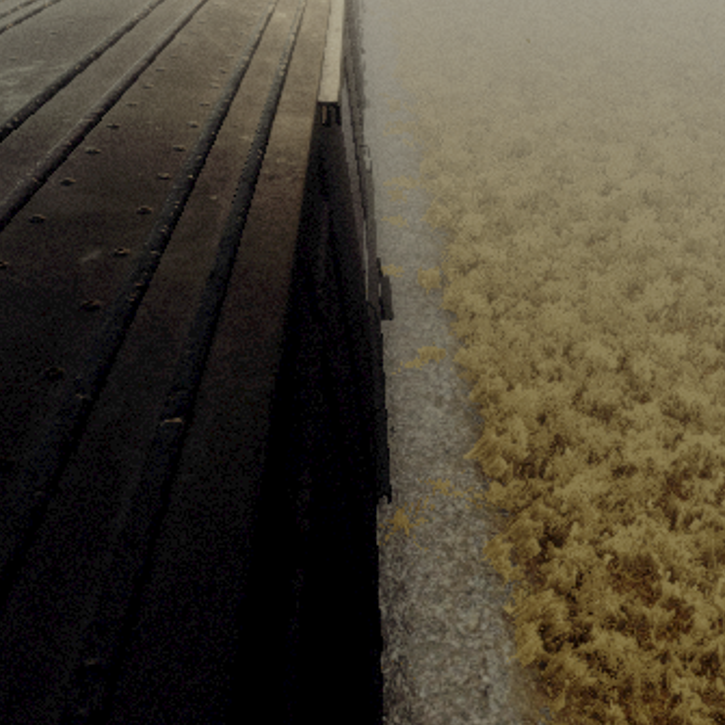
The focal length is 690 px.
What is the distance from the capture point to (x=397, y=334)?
1068cm

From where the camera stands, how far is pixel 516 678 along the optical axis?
6.37 metres

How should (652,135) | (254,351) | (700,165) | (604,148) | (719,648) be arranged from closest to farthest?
(254,351), (719,648), (700,165), (604,148), (652,135)

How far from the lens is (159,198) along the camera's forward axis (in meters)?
2.97

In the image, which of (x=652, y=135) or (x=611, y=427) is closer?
(x=611, y=427)

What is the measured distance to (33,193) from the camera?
2.91m

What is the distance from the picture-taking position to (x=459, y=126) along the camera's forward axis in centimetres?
1709

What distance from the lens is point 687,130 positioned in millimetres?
16190

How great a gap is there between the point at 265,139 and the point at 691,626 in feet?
20.9

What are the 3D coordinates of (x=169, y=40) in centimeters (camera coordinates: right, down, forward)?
(-125, -218, 484)

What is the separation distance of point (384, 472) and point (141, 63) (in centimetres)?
390

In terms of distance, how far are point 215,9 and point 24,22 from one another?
4.38 feet

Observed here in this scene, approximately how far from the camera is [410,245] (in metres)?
12.9

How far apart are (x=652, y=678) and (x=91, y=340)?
6.29 m

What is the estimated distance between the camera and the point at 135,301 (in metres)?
2.33

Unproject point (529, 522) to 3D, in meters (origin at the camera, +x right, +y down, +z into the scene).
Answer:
(1.87, 1.76, 7.55)

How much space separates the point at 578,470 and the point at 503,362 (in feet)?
8.04

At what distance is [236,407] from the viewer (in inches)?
78.9

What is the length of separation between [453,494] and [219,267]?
19.9ft

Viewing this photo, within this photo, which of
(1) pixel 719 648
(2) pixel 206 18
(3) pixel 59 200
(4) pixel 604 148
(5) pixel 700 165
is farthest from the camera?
(4) pixel 604 148

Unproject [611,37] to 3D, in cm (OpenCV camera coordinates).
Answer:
(949, -1244, 2452)

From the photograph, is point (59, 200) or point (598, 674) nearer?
point (59, 200)

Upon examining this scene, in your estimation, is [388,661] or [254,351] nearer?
[254,351]
